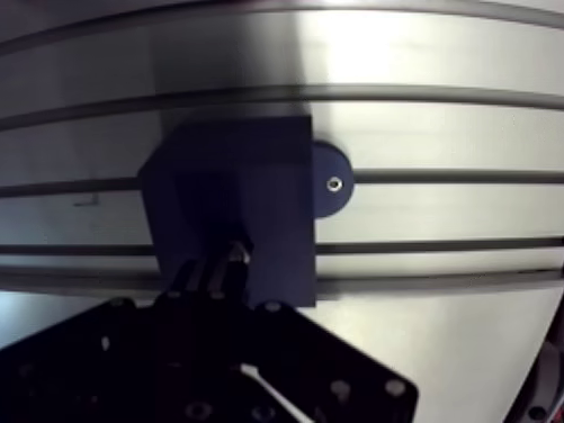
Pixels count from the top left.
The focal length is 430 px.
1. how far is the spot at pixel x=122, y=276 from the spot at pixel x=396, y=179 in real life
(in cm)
20.0 cm
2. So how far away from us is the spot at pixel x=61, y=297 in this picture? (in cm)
29.1 cm
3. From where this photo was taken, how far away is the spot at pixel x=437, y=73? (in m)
0.213 m
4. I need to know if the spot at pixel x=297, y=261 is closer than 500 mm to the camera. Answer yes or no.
Yes
